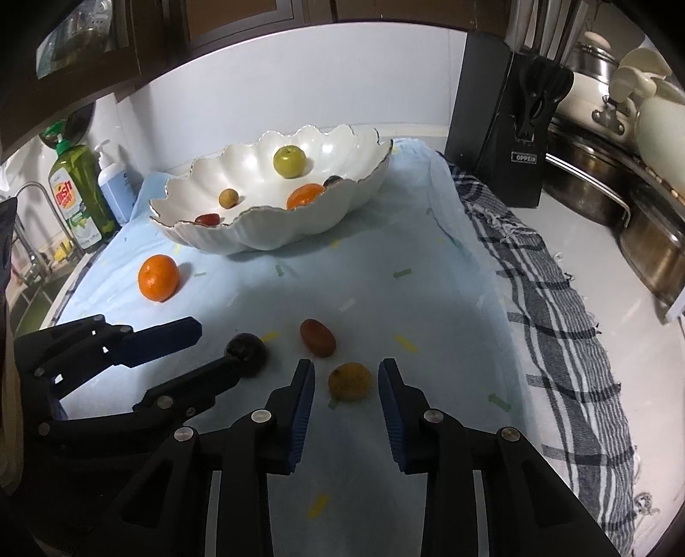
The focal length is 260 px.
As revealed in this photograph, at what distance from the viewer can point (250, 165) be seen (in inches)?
13.88

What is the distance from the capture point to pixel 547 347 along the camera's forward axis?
147mm

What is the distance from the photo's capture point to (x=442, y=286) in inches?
7.20

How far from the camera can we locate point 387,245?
0.23 m

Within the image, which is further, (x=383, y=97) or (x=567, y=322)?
(x=383, y=97)

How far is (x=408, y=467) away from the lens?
63mm

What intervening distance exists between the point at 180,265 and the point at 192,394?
0.20 m

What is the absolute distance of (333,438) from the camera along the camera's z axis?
0.12 metres

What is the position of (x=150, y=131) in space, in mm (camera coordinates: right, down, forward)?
(-355, -297, 309)

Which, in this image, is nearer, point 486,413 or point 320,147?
point 486,413

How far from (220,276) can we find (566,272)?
0.33m

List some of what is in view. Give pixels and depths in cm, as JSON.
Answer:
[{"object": "small yellow-brown fruit", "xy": [350, 381], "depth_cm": 13.4}, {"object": "checked cloth", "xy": [556, 321], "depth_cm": 15.9}]

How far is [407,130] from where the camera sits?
369 mm

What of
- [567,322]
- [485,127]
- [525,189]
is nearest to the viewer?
[567,322]

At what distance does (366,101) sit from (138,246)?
41.8 cm

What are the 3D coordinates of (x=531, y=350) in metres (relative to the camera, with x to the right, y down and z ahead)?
(0.129, 0.039, 0.148)

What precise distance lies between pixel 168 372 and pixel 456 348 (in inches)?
7.97

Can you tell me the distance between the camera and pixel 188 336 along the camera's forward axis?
5.32 inches
